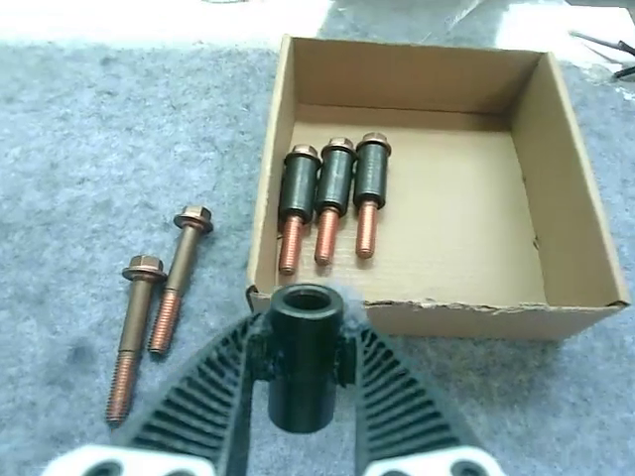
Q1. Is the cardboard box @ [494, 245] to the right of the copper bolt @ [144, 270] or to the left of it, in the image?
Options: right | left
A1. right

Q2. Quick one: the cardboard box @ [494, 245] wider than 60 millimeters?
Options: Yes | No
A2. Yes

